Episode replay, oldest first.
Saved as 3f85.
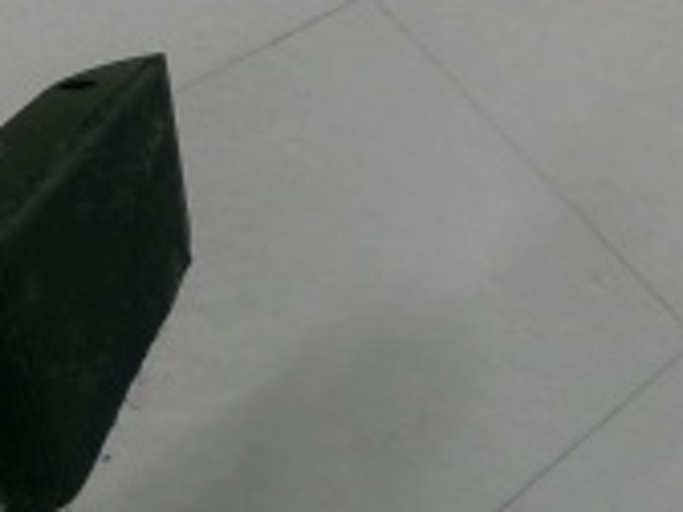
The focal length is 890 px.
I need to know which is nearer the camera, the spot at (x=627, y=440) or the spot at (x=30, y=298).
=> The spot at (x=30, y=298).
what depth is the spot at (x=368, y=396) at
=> 138 millimetres.
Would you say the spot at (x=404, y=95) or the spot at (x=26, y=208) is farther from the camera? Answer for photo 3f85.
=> The spot at (x=404, y=95).
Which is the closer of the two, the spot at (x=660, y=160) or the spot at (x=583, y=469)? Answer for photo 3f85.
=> The spot at (x=583, y=469).
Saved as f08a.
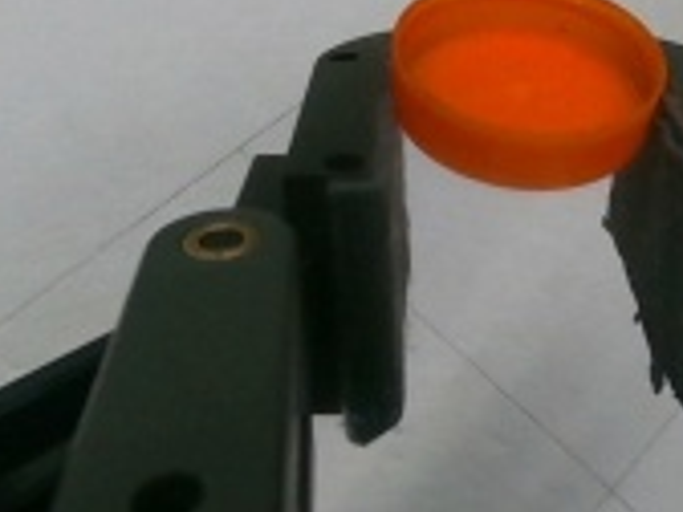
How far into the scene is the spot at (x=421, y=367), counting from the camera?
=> 150 millimetres.
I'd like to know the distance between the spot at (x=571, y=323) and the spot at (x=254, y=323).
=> 96 millimetres.
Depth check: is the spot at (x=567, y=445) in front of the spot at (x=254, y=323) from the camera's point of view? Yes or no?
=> No.
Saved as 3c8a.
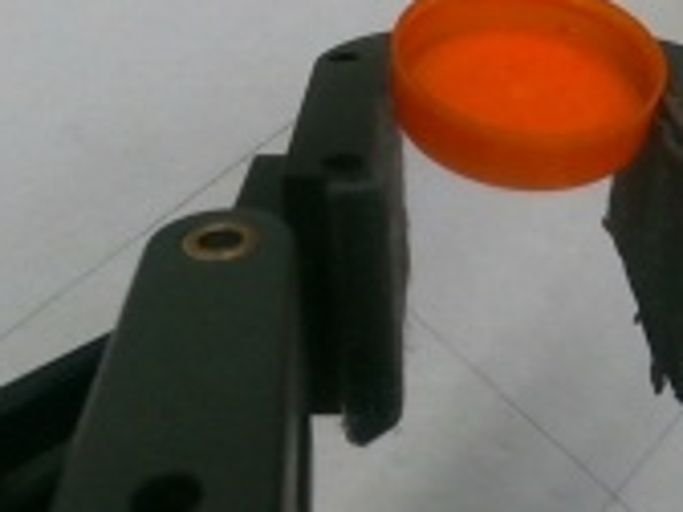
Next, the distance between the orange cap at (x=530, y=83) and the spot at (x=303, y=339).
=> 46 millimetres.
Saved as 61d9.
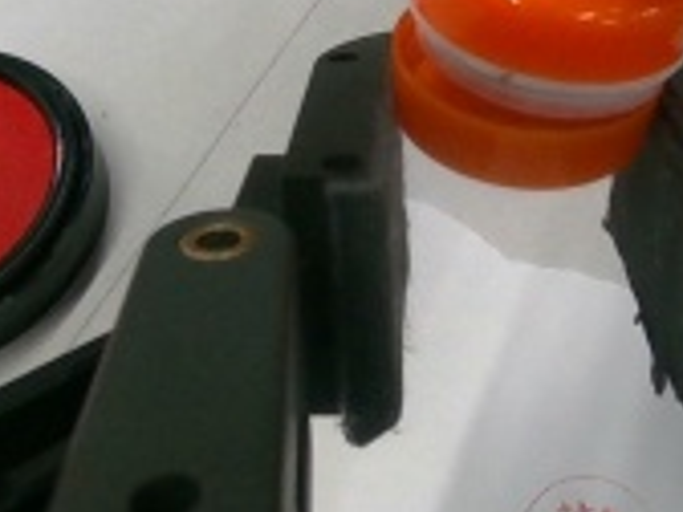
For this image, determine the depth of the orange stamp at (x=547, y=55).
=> 79 millimetres.
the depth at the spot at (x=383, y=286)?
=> 80 millimetres.
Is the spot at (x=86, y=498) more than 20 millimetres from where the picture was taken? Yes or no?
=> Yes.
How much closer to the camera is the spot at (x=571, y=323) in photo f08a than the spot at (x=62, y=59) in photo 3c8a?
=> 38 millimetres.
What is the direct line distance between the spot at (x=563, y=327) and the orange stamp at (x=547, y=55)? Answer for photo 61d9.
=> 93 millimetres.
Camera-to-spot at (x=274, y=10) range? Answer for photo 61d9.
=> 208 millimetres.
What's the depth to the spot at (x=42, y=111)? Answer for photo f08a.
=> 180 millimetres.
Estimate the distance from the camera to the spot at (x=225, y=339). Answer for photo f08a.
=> 67 millimetres.
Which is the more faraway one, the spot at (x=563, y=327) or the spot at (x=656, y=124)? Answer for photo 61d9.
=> The spot at (x=563, y=327).
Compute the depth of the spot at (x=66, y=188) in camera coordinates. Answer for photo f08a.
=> 171 millimetres.
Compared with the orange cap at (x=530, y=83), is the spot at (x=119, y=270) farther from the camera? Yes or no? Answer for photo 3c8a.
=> Yes.
